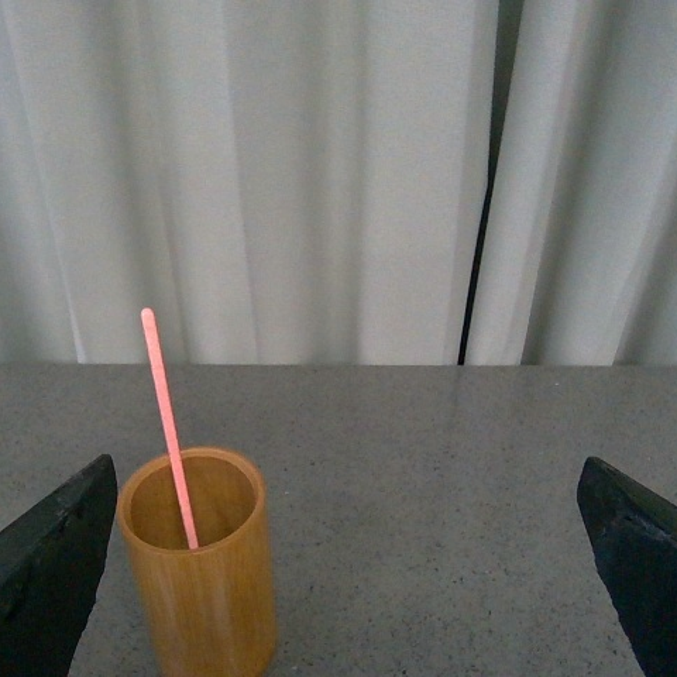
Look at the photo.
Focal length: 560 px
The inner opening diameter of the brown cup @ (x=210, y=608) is 7.3 centimeters.
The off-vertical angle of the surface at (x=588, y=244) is 0°.
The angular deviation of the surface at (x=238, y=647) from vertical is 1°.
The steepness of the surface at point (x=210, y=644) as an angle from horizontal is 90°.
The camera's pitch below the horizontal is 29°.
